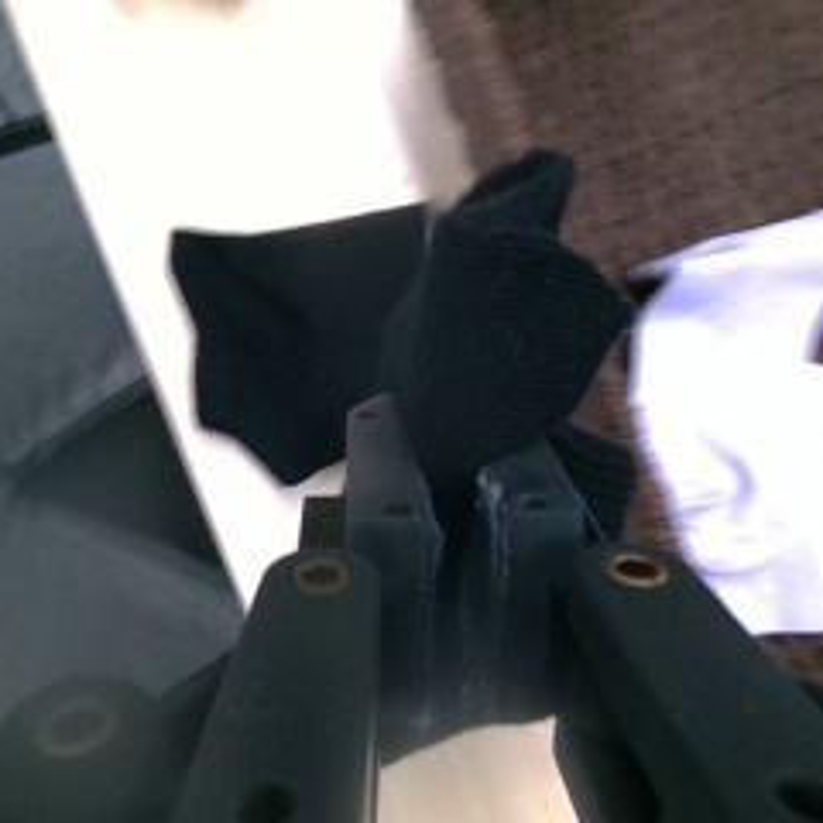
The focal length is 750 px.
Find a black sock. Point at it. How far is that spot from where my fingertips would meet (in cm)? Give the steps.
Where the fingertips would meet: at (424, 454), depth: about 11.2 cm
Black sock: at (293, 293), depth: about 34.7 cm
Forward = object depth - fingertip depth = 34.7 - 11.2 = 23.5 cm
Right of the fingertips: about -4.2 cm
Down from the fingertips: about -6.1 cm
Straight-line distance = sqrt(forward^2 + right^2 + down^2) = sqrt(23.5^2 + (-4.2)^2 + (-6.1)^2) = 24.6 cm
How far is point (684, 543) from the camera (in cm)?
29.1
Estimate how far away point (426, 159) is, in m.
0.348
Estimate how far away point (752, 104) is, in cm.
32.3
